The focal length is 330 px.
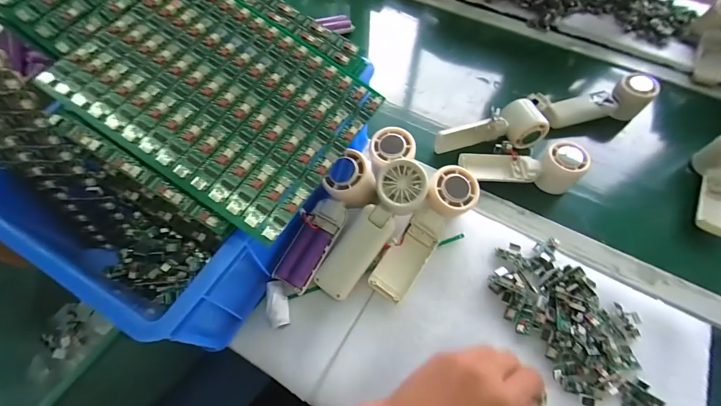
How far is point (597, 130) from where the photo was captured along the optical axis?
0.622m

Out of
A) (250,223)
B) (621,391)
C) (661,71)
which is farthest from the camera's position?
(661,71)

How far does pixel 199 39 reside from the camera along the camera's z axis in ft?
0.915

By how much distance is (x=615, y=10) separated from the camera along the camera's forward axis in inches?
27.12

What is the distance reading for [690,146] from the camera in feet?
1.889

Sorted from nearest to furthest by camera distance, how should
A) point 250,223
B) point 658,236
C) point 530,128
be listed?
point 250,223, point 530,128, point 658,236

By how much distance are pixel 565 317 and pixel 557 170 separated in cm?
20.1

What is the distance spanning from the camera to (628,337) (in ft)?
1.122

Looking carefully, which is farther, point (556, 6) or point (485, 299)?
point (556, 6)

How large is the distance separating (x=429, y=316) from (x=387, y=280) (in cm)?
5.7

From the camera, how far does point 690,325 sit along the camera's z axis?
0.338m

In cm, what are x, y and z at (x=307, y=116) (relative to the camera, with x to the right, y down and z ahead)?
(-4.4, -7.1, 27.2)

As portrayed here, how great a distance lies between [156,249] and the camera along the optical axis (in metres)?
0.327

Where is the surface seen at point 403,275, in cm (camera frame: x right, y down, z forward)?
(4.7, 8.0, 35.9)

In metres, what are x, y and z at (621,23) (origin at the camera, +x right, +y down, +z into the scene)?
(0.542, -0.371, 0.680)

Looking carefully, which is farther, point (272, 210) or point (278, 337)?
point (278, 337)

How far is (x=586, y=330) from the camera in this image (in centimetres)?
33.0

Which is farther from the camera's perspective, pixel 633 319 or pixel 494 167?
pixel 494 167

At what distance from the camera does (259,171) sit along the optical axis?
0.250 metres

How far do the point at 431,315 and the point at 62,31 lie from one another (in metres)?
0.448

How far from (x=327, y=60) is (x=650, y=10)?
0.781m

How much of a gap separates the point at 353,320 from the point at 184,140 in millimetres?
233

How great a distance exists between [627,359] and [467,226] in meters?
0.200
